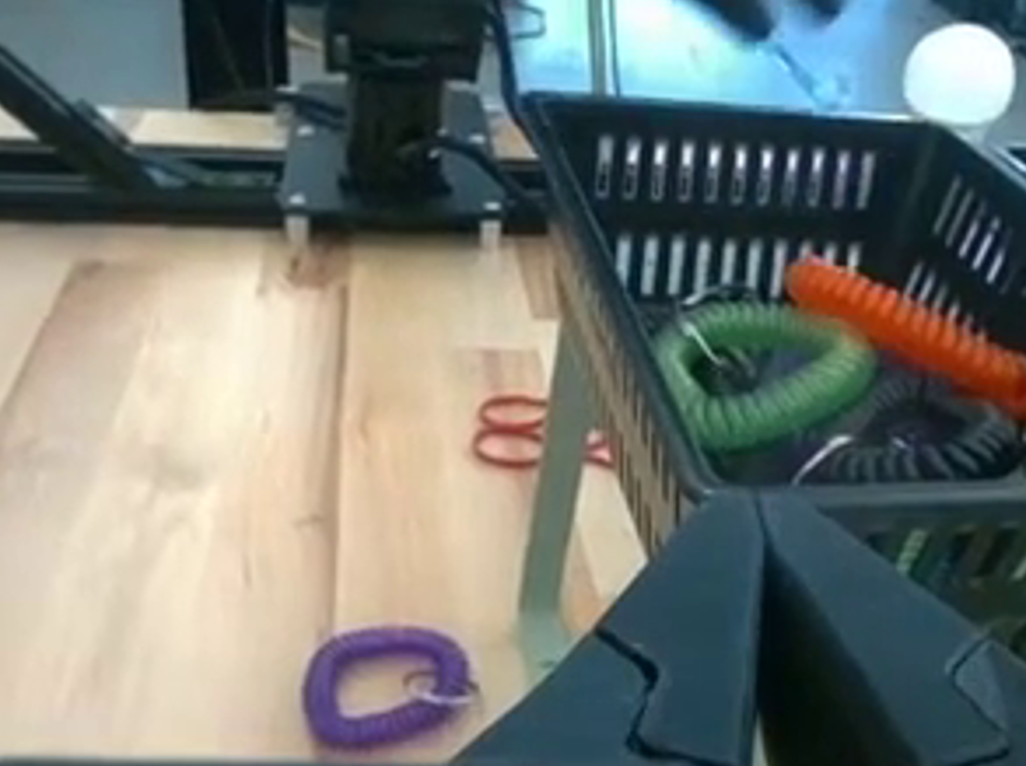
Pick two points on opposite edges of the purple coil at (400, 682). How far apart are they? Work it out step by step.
True span ~ 5.2 cm
Opposite edges: (302, 702), (467, 669)
Span in the image = sqrt((467 - 302)**2 + (702 - 669)**2) = 168 px
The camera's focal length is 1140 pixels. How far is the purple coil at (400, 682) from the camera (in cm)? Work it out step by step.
Depth = focal length * true span / span in the image = 1140 * 5.2 / 168 = 35.3 cm
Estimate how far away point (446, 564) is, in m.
0.425
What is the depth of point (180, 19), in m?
1.078
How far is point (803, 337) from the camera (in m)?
0.237
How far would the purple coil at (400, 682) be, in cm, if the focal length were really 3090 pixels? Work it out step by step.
Depth = focal length * true span / span in the image = 3090 * 5.2 / 168 = 95.6 cm
